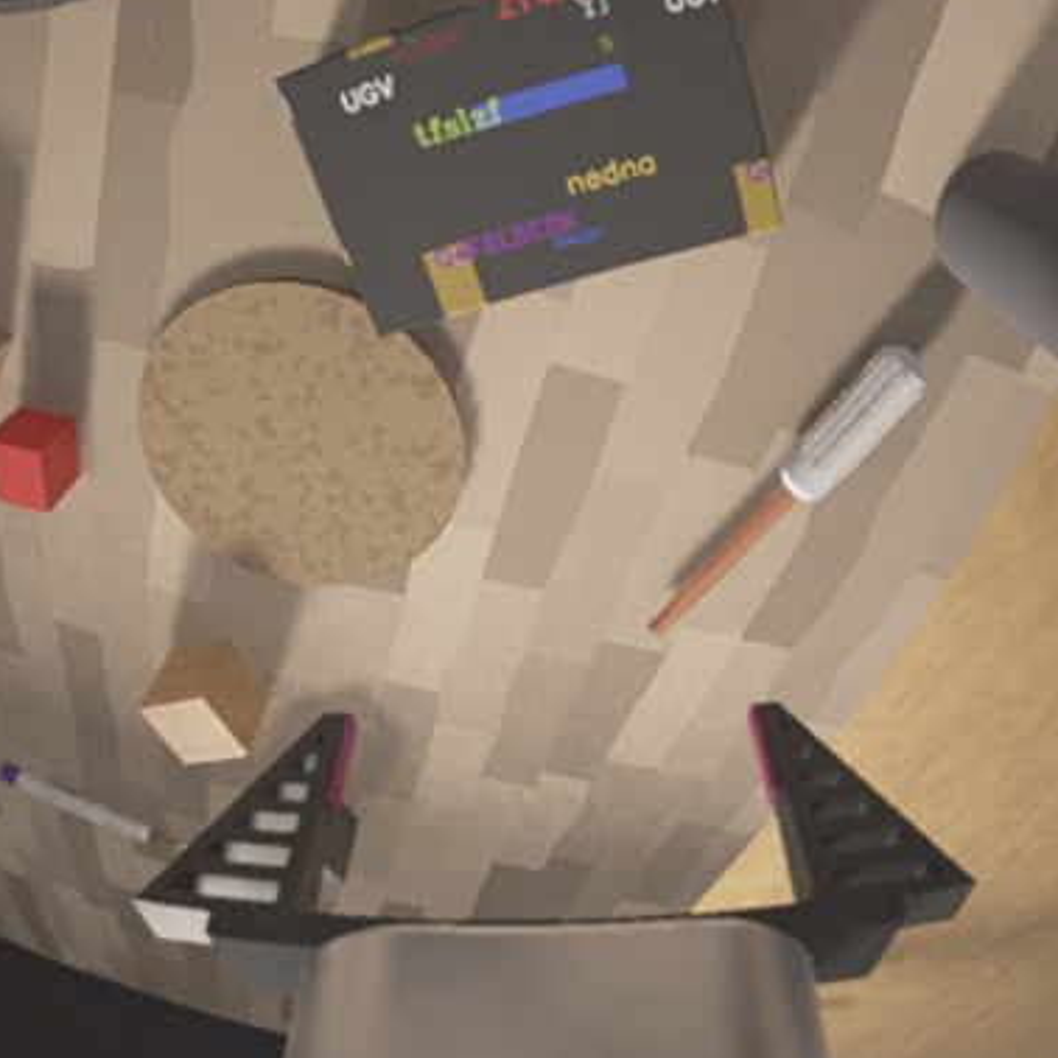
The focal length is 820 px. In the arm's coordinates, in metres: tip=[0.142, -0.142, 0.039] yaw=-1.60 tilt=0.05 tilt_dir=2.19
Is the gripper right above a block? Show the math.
Block: at (205, 703)
Spot straight below the gripper: (559, 472)
Gap right in the picture ≈ -0.113 m
Gap up in the picture ≈ -0.068 m
Picture right, in the arm's axes = (cos(yaw), sin(yaw)) = (cos(-1.60), sin(-1.60)) = (-0.029, -1.000)
Picture up, in the arm's axes = (-sin(yaw), cos(yaw)) = (1.000, -0.029)
Move = gap right * picture right + gap up * picture up = -0.113 * (-0.029, -1.000) + (-0.068) * (1.000, -0.029) = (-0.065, 0.115) m
Target = tip + move = (0.142, -0.142) + (-0.065, 0.115) = (0.077, -0.027) m
Distance to move = sqrt((-0.065)^2 + 0.115^2) = 0.132 m
Lined up (within 0.02 m)? 0.132 >= 0.02, so no
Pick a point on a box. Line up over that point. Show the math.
Box: at (538, 138)
Spot straight below the gripper: (559, 472)
Gap right in the picture ≈ -0.003 m
Gap up in the picture ≈ 0.094 m
Picture right, in the arm's axes = (cos(yaw), sin(yaw)) = (cos(-1.60), sin(-1.60)) = (-0.029, -1.000)
Picture up, in the arm's axes = (-sin(yaw), cos(yaw)) = (1.000, -0.029)
Move = gap right * picture right + gap up * picture up = -0.003 * (-0.029, -1.000) + 0.094 * (1.000, -0.029) = (0.094, 0.000) m
Target = tip + move = (0.142, -0.142) + (0.094, 0.000) = (0.236, -0.142) m
Distance to move = sqrt(0.094^2 + 0.000^2) = 0.094 m
Lined up before the move (within 0.02 m)? 0.094 >= 0.02, so no
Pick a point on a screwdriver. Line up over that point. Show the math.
Screwdriver: at (815, 463)
Spot straight below the gripper: (559, 472)
Gap right in the picture ≈ 0.066 m
Gap up in the picture ≈ 0.011 m
Picture right, in the arm's axes = (cos(yaw), sin(yaw)) = (cos(-1.60), sin(-1.60)) = (-0.029, -1.000)
Picture up, in the arm's axes = (-sin(yaw), cos(yaw)) = (1.000, -0.029)
Move = gap right * picture right + gap up * picture up = 0.066 * (-0.029, -1.000) + 0.011 * (1.000, -0.029) = (0.009, -0.066) m
Target = tip + move = (0.142, -0.142) + (0.009, -0.066) = (0.151, -0.208) m
Distance to move = sqrt(0.009^2 + (-0.066)^2) = 0.067 m
Lined up before the move (within 0.02 m)? 0.067 >= 0.02, so no
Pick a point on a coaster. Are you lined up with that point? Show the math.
Coaster: at (300, 432)
Spot straight below the gripper: (559, 472)
Gap right in the picture ≈ -0.070 m
Gap up in the picture ≈ 0.016 m
Picture right, in the arm's axes = (cos(yaw), sin(yaw)) = (cos(-1.60), sin(-1.60)) = (-0.029, -1.000)
Picture up, in the arm's axes = (-sin(yaw), cos(yaw)) = (1.000, -0.029)
Move = gap right * picture right + gap up * picture up = -0.070 * (-0.029, -1.000) + 0.016 * (1.000, -0.029) = (0.018, 0.070) m
Target = tip + move = (0.142, -0.142) + (0.018, 0.070) = (0.160, -0.072) m
Distance to move = sqrt(0.018^2 + 0.070^2) = 0.072 m
Lined up (within 0.02 m)? 0.072 >= 0.02, so no
